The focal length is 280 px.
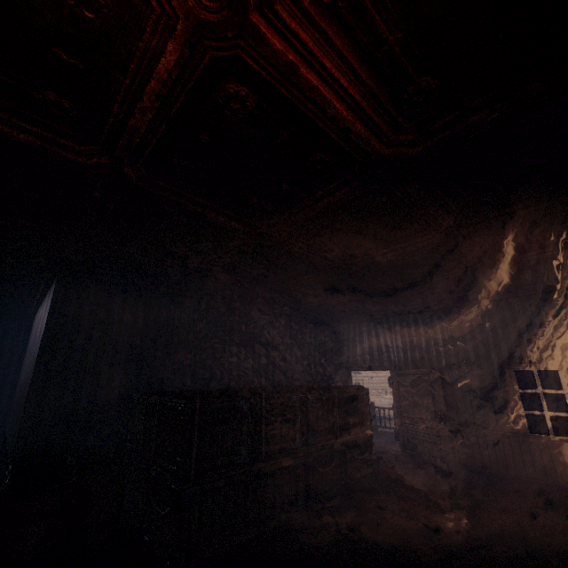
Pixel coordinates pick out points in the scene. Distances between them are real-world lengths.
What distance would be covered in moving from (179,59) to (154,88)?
303 millimetres

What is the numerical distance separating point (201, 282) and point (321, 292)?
9.12 feet

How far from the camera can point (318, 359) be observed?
28.9 ft

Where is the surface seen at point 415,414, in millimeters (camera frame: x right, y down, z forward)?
(3397, 3374, 7320)

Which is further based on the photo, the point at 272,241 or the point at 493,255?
the point at 493,255

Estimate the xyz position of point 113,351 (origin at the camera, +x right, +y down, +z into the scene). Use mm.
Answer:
(-3067, 1219, 5098)

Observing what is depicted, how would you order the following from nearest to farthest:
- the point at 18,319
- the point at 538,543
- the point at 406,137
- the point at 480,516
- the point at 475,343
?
1. the point at 406,137
2. the point at 538,543
3. the point at 480,516
4. the point at 475,343
5. the point at 18,319

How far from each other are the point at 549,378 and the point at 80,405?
71.6ft

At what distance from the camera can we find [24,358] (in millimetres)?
7582

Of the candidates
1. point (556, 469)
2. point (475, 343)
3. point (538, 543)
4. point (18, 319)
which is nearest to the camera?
point (538, 543)

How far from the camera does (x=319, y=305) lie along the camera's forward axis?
808 cm

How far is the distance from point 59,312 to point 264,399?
12.0 feet

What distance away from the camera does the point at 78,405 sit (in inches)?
181

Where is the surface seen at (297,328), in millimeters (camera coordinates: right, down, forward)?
(411, 1340, 8492)

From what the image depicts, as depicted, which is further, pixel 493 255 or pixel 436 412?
pixel 436 412

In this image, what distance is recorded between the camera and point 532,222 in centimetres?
372

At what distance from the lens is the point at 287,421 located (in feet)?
15.1

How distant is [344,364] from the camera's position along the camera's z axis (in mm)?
9562

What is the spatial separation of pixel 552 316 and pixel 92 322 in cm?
917

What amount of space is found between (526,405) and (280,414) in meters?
19.6

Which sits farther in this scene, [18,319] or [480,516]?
[18,319]

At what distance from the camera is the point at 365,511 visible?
4508 mm

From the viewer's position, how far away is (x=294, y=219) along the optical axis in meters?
3.61
